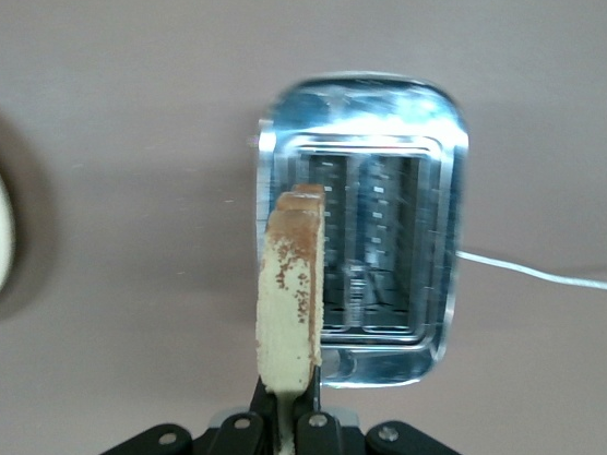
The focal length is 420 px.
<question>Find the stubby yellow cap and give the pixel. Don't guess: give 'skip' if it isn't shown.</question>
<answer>skip</answer>
